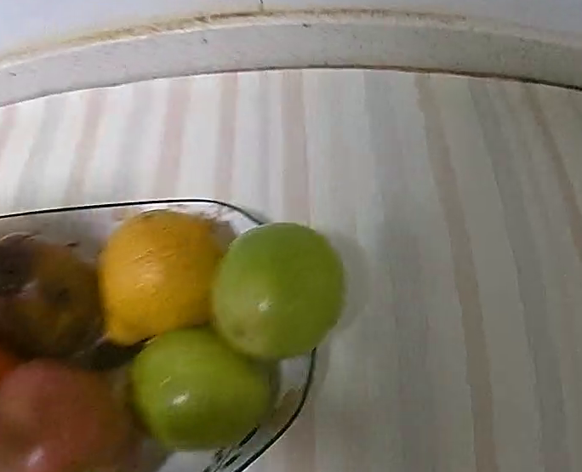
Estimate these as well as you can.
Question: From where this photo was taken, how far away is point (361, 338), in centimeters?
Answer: 26.8cm, roughly.

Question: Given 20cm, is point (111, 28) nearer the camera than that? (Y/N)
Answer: N.

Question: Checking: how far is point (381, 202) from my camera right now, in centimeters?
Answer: 31.5cm.

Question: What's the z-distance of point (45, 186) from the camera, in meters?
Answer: Estimated at 0.334m.

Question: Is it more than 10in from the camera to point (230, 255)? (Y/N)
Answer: N.

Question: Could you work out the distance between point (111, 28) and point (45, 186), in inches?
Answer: Just about 5.0in.

